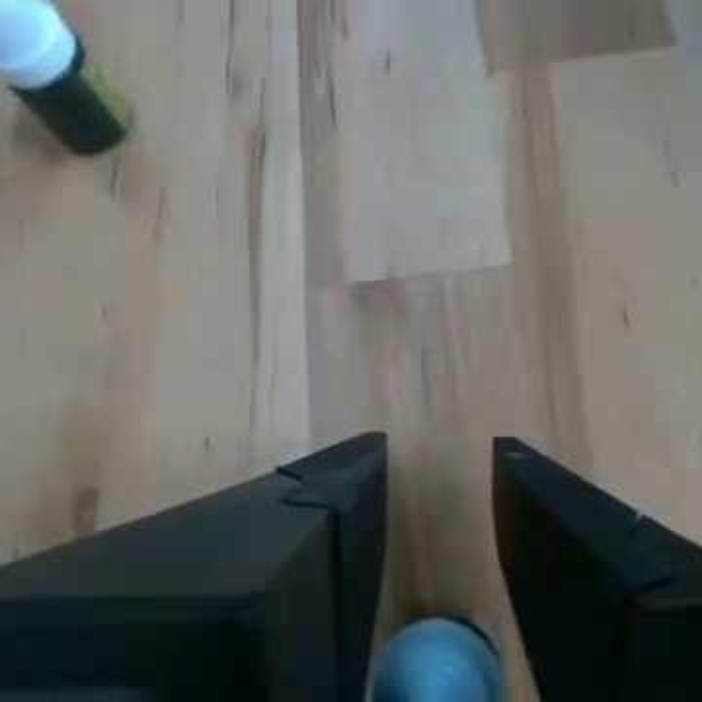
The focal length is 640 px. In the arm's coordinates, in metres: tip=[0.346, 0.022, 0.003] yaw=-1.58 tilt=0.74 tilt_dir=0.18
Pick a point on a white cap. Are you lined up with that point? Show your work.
White cap: at (26, 51)
Going straight down, the gripper lands at: (452, 471)
Gap right in the picture ≈ -0.080 m
Gap up in the picture ≈ 0.079 m
Picture right, in the arm's axes = (cos(yaw), sin(yaw)) = (cos(-1.58), sin(-1.58)) = (-0.009, -1.000)
Picture up, in the arm's axes = (-sin(yaw), cos(yaw)) = (1.000, -0.009)
Move = gap right * picture right + gap up * picture up = -0.080 * (-0.009, -1.000) + 0.079 * (1.000, -0.009) = (0.080, 0.079) m
Target = tip + move = (0.346, 0.022) + (0.080, 0.079) = (0.426, 0.101) m
Length of the move = sqrt(0.080^2 + 0.079^2) = 0.112 m
Lined up (within 0.02 m)? 0.112 >= 0.02, so no
